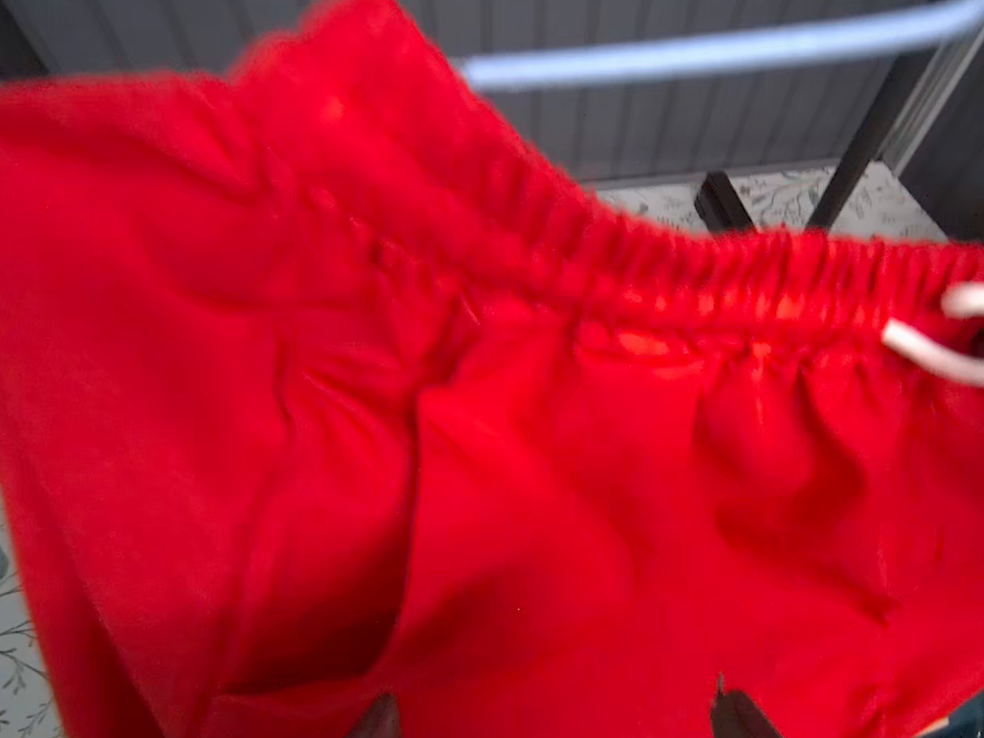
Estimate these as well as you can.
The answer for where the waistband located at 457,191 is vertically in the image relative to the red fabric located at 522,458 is up.
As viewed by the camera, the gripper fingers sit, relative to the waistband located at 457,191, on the right.
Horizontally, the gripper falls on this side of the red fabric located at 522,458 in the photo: right
